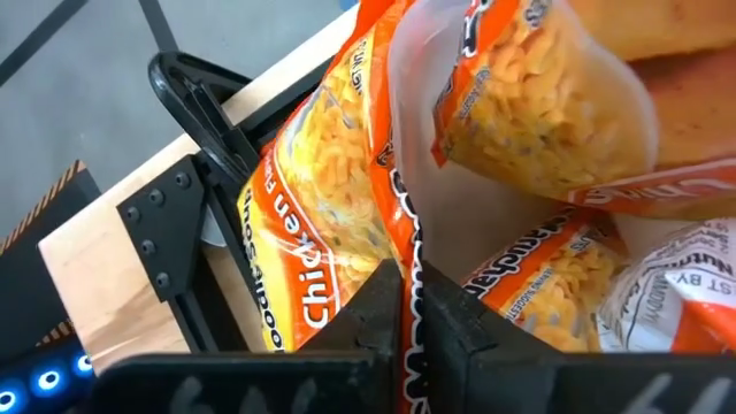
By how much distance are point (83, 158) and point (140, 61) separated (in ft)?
1.523

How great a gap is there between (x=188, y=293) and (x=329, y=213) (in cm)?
13.4

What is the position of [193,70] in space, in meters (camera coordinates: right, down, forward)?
(-0.091, -0.072, 0.190)

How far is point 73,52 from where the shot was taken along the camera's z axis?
1385 millimetres

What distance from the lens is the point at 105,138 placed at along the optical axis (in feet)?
4.532

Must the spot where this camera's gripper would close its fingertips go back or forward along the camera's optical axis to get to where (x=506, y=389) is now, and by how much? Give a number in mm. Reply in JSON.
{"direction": "back", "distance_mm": 64}

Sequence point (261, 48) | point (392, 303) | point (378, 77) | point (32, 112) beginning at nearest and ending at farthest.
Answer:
1. point (392, 303)
2. point (378, 77)
3. point (261, 48)
4. point (32, 112)

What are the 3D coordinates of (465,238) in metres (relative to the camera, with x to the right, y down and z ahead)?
(0.043, 0.013, 0.171)

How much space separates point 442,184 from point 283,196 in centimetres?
7.9

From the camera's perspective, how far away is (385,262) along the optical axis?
4.08 inches

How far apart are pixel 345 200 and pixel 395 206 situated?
0.068 ft

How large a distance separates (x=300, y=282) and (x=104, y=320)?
217 millimetres

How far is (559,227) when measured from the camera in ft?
0.448

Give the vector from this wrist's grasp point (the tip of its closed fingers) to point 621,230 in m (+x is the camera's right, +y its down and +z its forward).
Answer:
(0.089, -0.011, 0.037)

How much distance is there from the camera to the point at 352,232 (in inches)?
4.33

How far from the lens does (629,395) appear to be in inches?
1.41

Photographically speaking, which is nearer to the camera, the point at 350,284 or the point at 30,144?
the point at 350,284

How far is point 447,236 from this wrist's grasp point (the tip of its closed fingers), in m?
0.069

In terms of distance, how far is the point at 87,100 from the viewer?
138.9 cm

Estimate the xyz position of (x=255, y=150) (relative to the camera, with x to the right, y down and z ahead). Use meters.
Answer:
(-0.056, -0.029, 0.180)

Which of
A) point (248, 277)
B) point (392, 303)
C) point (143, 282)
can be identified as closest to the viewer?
point (392, 303)

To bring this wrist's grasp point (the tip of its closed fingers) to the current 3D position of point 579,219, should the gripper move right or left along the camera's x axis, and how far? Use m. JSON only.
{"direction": "right", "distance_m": 0.068}

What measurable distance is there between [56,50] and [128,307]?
1700mm

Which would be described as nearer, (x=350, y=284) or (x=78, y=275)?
(x=350, y=284)

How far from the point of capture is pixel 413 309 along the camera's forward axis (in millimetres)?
84

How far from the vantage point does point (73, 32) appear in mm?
1374

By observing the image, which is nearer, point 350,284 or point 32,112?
point 350,284
